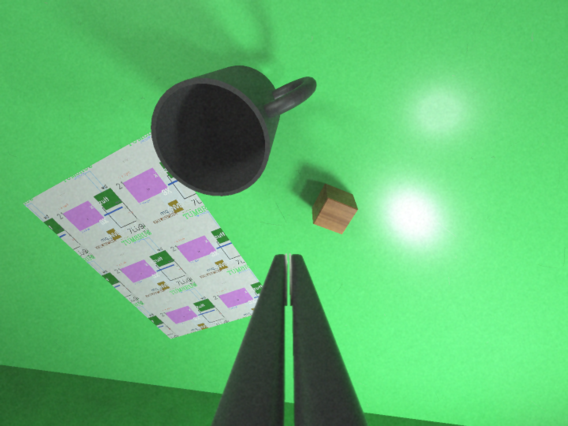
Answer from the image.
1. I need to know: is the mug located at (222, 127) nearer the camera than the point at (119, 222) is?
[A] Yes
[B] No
[A]
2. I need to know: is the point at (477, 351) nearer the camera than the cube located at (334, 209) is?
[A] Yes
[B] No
[B]
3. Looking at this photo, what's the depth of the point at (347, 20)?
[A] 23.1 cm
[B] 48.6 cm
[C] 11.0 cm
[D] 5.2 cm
[A]
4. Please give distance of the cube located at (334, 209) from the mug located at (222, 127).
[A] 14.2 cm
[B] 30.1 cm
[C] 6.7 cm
[A]
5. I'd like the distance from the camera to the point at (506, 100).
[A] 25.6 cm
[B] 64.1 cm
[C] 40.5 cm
[A]
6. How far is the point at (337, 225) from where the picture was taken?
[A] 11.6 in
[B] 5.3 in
[A]
